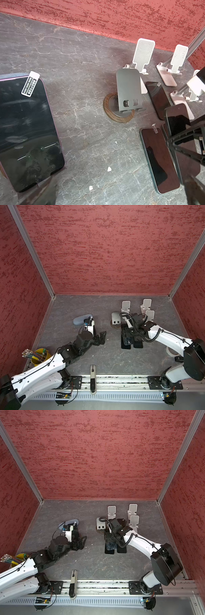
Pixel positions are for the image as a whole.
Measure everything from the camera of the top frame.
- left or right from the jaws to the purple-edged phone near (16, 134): left
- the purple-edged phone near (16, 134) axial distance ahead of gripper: 7.2 cm
